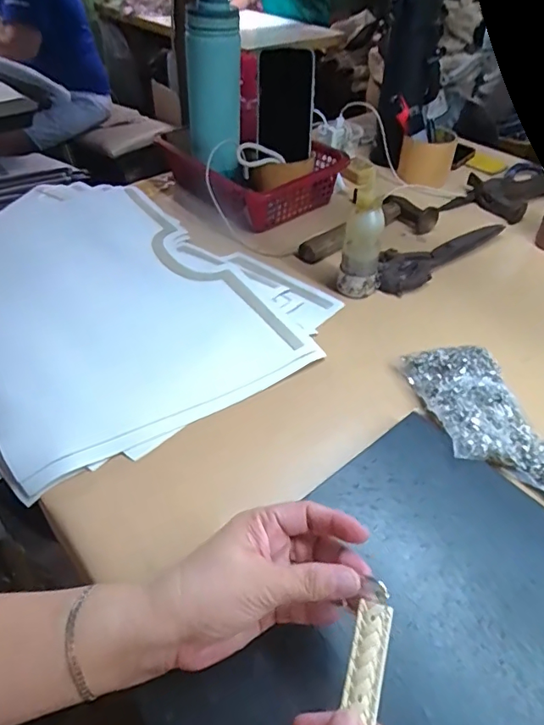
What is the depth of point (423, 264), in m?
0.645
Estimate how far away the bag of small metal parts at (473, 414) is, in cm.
44.8
